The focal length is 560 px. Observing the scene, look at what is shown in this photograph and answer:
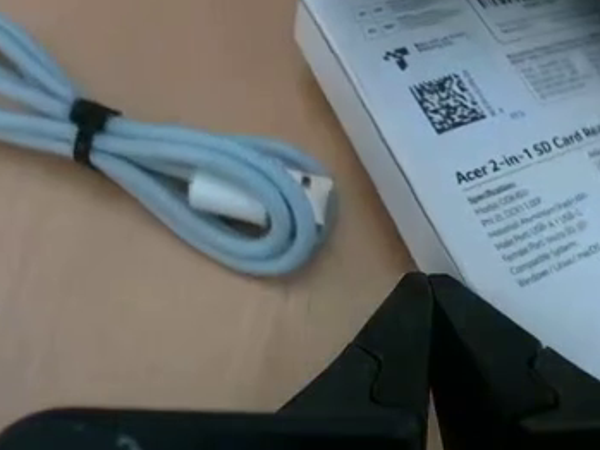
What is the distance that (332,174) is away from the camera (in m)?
0.132

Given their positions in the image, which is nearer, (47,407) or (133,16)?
(47,407)

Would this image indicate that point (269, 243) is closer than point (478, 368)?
No

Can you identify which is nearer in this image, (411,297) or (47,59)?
(411,297)

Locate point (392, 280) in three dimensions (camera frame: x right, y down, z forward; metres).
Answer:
(0.021, 0.012, 0.122)

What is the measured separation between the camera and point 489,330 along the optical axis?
76 millimetres

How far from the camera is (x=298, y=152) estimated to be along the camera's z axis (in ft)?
0.423

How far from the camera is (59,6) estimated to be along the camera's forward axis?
14.8cm

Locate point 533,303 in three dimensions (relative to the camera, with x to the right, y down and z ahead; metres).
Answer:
(0.043, 0.014, 0.098)

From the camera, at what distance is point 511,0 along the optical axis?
5.01 inches

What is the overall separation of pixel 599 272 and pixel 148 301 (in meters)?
0.090

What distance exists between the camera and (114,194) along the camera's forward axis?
5.04 inches

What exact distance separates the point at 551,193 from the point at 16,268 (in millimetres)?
109

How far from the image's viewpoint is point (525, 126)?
11.1cm

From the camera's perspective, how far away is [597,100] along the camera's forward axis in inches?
4.52

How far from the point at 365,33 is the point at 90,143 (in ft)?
0.208

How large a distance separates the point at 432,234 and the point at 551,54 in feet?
0.179

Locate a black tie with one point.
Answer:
[90, 119]
